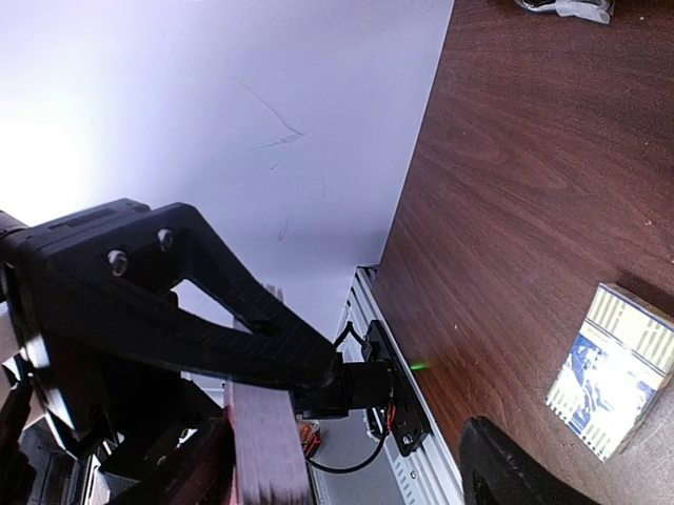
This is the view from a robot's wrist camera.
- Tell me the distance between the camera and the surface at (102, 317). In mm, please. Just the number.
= 72
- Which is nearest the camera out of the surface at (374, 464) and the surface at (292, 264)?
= surface at (374, 464)
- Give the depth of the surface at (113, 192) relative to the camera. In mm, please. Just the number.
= 455
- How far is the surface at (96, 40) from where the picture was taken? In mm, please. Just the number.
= 337
